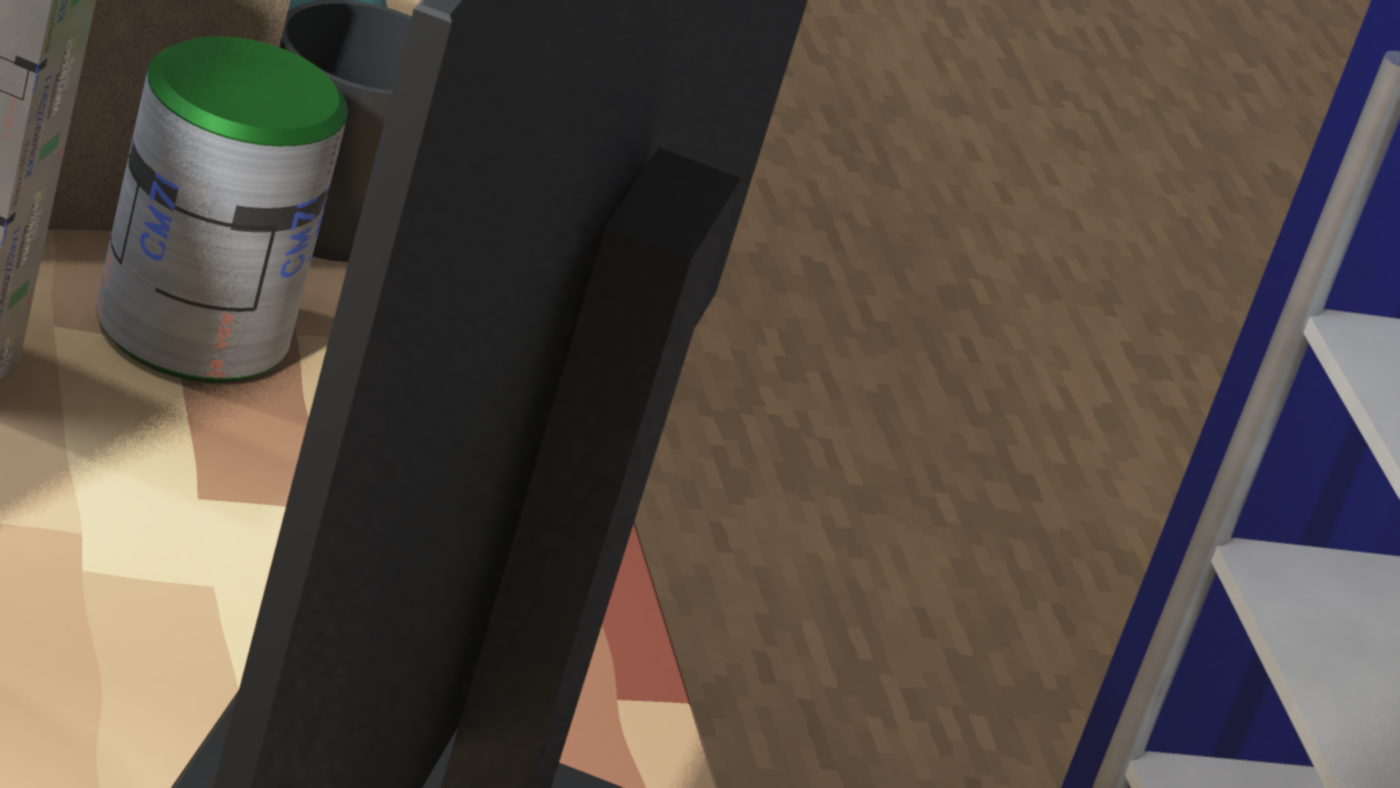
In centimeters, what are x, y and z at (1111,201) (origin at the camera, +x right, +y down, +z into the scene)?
(40.6, -19.0, 397.9)

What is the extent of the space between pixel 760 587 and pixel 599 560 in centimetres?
209.5

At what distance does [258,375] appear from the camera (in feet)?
4.958

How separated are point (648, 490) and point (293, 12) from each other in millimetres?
1747

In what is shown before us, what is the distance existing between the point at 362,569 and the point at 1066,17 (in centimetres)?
346.3

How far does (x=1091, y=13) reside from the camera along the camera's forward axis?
14.261 ft

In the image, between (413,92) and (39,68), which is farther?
(39,68)

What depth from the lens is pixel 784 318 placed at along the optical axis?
3.610 metres

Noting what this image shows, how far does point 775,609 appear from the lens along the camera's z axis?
10.536 feet

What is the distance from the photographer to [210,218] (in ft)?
4.775

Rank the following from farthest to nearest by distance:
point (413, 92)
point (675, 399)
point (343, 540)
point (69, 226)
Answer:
point (675, 399), point (69, 226), point (343, 540), point (413, 92)

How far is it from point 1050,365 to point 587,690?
2301 millimetres

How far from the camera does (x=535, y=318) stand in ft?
3.403

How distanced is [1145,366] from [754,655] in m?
0.711

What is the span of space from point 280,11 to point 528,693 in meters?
0.456

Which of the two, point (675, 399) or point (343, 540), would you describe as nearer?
point (343, 540)

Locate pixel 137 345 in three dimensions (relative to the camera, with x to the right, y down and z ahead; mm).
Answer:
(-208, -18, 1489)

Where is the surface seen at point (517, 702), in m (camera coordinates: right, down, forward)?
(-0.053, 0.089, 1.168)

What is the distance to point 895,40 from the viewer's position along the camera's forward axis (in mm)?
4159

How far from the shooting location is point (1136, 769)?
253.0 cm

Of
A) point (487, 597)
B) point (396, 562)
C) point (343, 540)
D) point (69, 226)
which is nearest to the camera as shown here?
point (343, 540)

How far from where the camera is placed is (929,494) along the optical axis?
342.1cm

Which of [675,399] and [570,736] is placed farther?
[675,399]
